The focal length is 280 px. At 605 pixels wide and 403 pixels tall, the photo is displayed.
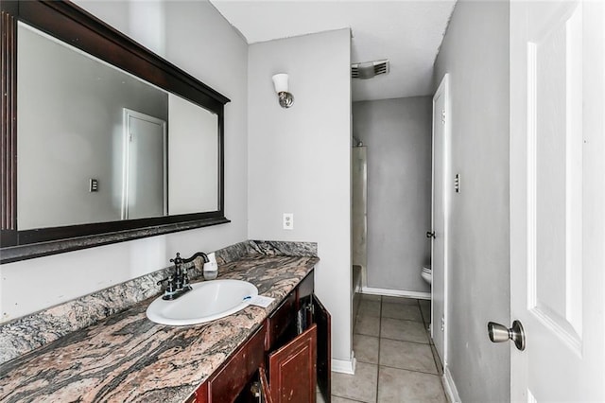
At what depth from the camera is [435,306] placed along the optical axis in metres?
2.39

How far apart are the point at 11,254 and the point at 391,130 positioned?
3545 mm

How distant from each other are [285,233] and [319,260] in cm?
32

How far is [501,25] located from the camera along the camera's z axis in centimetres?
110

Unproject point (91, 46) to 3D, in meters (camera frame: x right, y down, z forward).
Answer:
(-0.76, -0.56, 1.02)

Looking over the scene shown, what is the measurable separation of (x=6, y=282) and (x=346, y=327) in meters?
1.82

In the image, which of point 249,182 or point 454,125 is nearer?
point 454,125

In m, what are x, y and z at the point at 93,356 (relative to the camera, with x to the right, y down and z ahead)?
(-0.60, 0.44, 0.81)

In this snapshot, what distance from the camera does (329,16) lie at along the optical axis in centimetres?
185

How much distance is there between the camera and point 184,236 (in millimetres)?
1529

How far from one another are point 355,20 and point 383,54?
22.4 inches

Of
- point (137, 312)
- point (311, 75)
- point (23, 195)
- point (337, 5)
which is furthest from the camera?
point (311, 75)

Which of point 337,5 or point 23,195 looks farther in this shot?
point 337,5

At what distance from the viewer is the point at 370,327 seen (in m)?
2.67

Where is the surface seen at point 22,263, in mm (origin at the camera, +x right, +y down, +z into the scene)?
(-830, 183, 840)

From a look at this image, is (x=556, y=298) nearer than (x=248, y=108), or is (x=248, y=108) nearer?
(x=556, y=298)

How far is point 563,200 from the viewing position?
54 cm

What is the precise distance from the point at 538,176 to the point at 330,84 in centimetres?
162

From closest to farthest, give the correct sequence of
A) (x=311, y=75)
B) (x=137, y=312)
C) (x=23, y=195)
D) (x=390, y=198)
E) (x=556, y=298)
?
(x=556, y=298), (x=23, y=195), (x=137, y=312), (x=311, y=75), (x=390, y=198)

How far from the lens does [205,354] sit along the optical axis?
0.81 metres

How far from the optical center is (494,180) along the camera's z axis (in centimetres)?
118

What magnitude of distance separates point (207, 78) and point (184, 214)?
85cm

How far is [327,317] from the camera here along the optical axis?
1.55m
